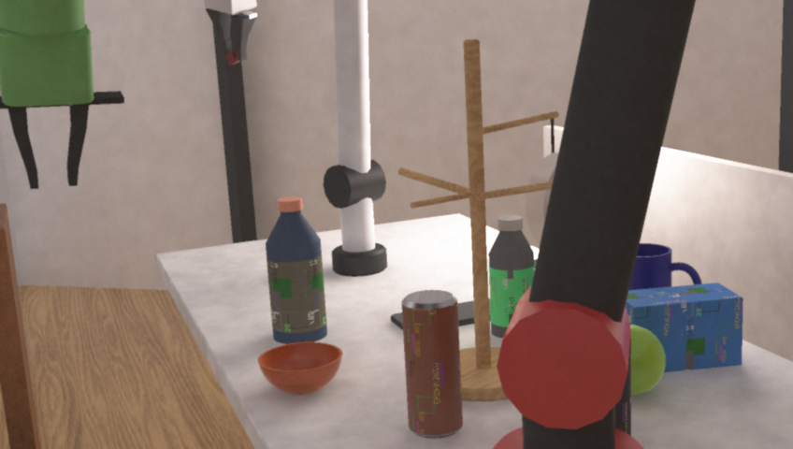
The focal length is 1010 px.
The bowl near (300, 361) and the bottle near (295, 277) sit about 0.13 m from each other.
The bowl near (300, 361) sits 1.14 m from the camera.
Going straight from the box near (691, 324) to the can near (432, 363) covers 0.32 m.
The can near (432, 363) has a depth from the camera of 0.94 m.
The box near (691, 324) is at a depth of 1.09 m.
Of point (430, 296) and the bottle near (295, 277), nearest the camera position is point (430, 296).
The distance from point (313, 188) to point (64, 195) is 1.21 m.
